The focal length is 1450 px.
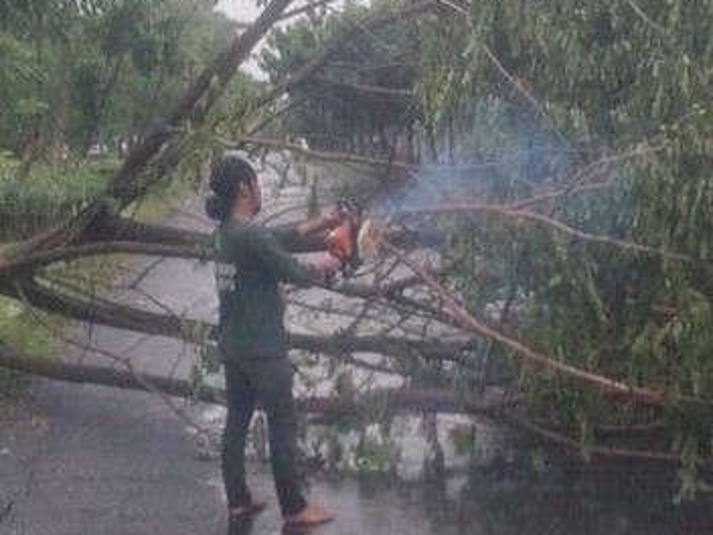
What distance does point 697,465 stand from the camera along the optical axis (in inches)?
260

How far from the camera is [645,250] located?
637 centimetres

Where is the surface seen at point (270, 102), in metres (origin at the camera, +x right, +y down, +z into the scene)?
(-0.48, -0.93, 8.11)

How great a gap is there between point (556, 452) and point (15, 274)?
393 cm

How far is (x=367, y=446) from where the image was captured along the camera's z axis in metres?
7.40

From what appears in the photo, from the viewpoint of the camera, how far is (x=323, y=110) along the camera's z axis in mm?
9009

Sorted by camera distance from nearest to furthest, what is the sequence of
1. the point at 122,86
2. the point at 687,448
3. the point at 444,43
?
1. the point at 687,448
2. the point at 444,43
3. the point at 122,86

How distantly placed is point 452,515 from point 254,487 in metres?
1.16

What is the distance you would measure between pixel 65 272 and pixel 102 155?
2550 centimetres

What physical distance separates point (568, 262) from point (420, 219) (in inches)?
36.8

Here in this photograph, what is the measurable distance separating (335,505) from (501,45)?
2474 mm

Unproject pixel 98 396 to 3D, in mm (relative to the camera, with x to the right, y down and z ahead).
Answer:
(-1772, 879, 10056)

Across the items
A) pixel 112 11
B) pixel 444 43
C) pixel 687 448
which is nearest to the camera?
pixel 687 448

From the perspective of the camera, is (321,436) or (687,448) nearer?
(687,448)

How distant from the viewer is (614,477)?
7514 mm

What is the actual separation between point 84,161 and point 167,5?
35.9ft

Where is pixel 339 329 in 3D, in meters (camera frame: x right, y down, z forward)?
(-0.09, 0.34, 8.10)

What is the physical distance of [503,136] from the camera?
724cm

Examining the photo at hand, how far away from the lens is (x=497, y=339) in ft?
21.3

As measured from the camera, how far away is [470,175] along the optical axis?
24.0 feet

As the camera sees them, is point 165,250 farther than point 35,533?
Yes

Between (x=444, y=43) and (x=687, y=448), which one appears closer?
(x=687, y=448)

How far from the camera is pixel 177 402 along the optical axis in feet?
31.4
